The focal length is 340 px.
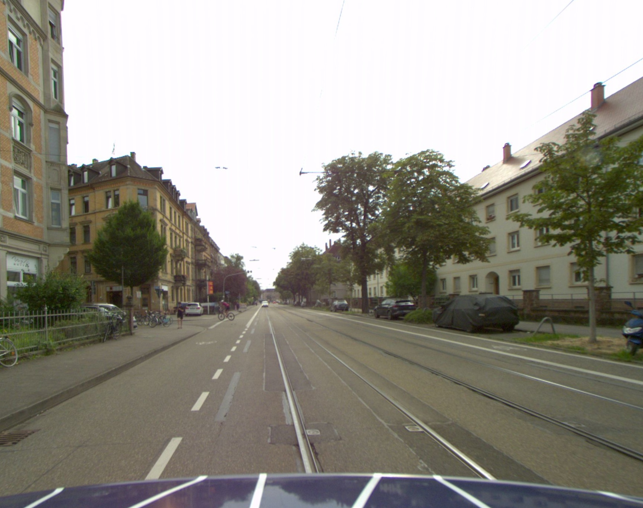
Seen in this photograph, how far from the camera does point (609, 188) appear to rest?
11637 millimetres

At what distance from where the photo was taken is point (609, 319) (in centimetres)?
1553

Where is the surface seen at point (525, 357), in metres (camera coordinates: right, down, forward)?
(5.55, 2.94, 10.24)

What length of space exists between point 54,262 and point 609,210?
24.1 metres

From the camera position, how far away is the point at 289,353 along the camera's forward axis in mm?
10337

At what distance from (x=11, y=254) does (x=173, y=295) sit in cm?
2833

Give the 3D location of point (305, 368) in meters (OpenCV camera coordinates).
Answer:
(-0.42, 2.78, 8.05)

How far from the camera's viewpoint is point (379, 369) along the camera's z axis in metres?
7.98

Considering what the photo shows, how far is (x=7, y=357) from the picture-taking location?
6.67 metres

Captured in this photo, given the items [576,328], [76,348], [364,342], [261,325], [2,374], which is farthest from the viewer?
[261,325]

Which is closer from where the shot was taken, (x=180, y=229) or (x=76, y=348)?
(x=76, y=348)

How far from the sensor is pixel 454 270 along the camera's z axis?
38.5m

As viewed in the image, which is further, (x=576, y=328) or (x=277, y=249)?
(x=277, y=249)

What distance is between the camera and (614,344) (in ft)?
38.2

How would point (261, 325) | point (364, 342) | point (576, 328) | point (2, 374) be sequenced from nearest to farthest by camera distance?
point (2, 374), point (364, 342), point (576, 328), point (261, 325)

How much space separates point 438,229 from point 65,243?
69.4ft

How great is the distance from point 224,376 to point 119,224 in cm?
1977

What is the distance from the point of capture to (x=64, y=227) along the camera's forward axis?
59.9ft

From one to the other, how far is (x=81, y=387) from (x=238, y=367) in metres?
3.53

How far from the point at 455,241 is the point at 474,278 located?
1745cm

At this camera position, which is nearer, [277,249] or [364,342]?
[364,342]

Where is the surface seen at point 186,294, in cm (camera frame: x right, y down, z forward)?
(-2077, 615, 4895)

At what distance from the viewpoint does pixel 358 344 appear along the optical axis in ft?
41.2
